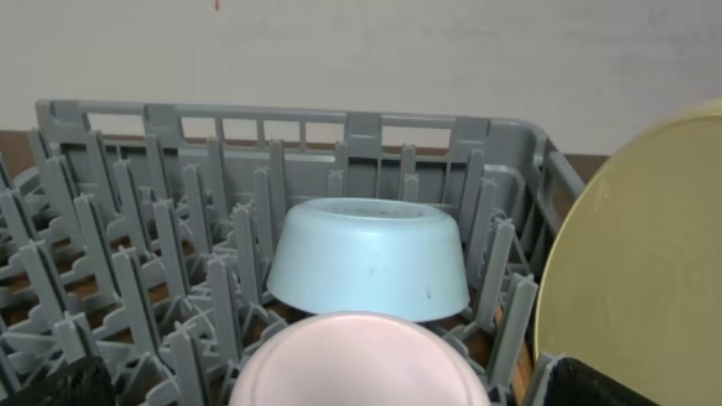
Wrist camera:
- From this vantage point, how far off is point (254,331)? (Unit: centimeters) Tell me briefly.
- Point (254,331) lies at roughly 31.4cm from the camera.
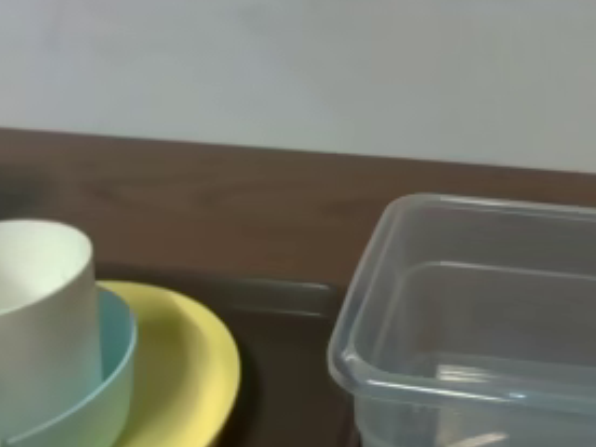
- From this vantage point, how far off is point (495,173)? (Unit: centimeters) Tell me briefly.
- Point (495,173) lies at roughly 56.9cm from the camera.
